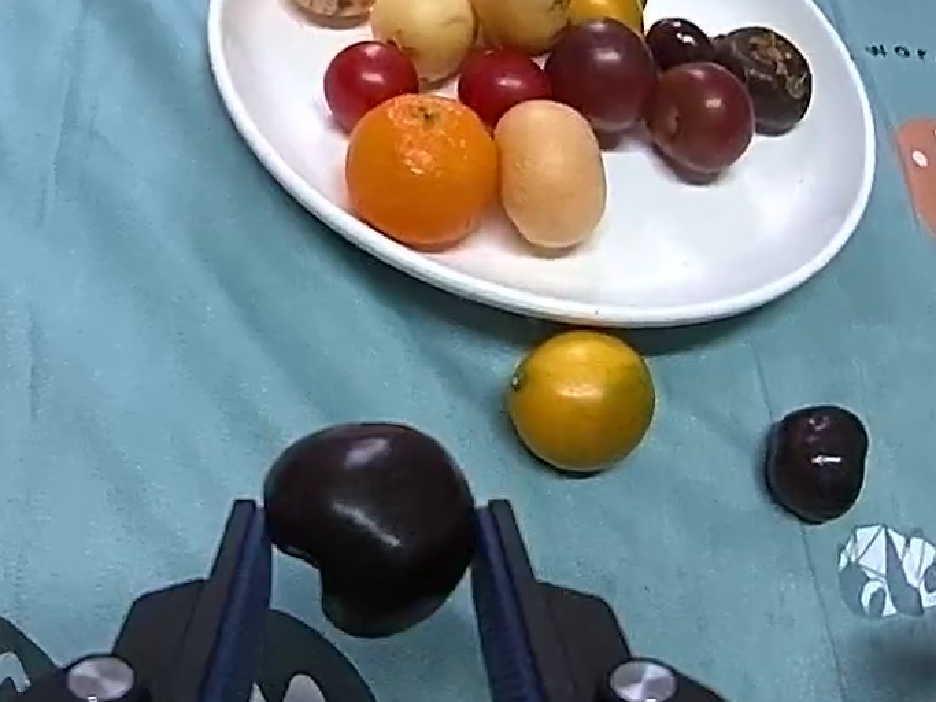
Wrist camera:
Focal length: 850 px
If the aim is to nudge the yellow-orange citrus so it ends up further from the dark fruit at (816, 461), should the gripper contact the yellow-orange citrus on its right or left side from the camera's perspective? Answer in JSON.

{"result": "right"}

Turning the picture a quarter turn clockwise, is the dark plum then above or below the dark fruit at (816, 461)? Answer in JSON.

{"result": "above"}

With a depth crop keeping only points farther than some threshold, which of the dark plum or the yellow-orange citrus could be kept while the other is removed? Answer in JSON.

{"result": "the yellow-orange citrus"}

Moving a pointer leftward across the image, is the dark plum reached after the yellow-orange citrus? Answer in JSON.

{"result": "yes"}

